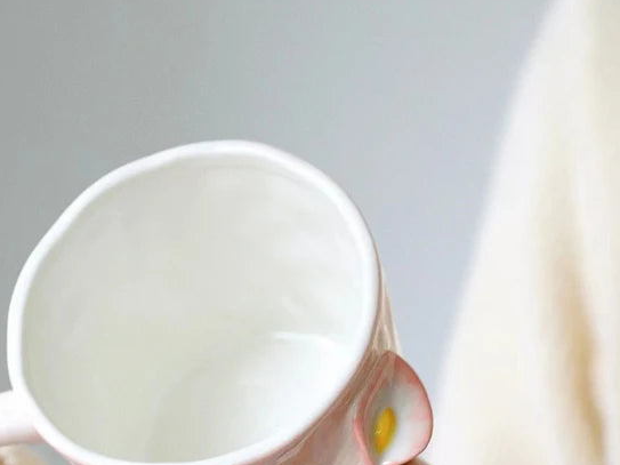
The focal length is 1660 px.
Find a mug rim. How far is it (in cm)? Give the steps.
Position in the image: (257, 446)
Edges: (38, 429), (349, 199)
Apparent size = sqrt((349 - 38)^2 + (429 - 199)^2) = 387 px
Actual size: about 8.0 cm
Distance from the camera = focal length * actual size / apparent size = 1660 * 8.0 / 387 = 34.3 cm
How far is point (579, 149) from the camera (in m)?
0.527
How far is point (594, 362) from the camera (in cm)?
53.1
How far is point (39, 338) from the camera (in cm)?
36.7
